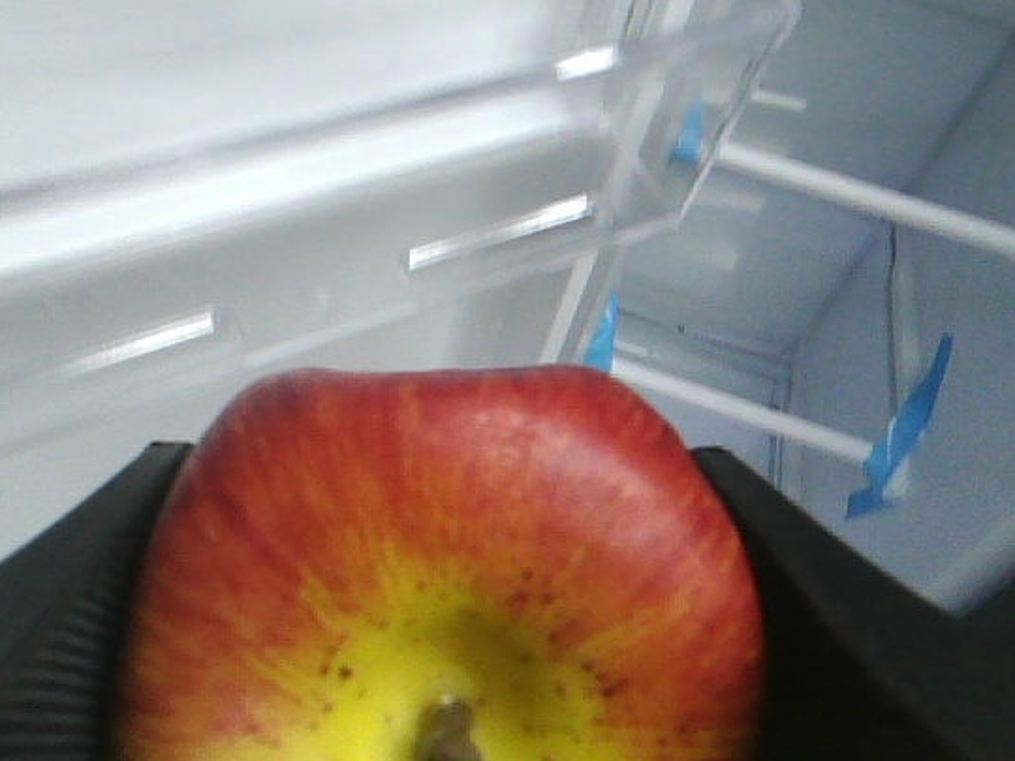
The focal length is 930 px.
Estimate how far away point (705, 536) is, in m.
0.089
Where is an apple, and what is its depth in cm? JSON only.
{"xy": [448, 564], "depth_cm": 8.6}
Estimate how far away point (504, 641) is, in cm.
9.0
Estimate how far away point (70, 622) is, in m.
0.076
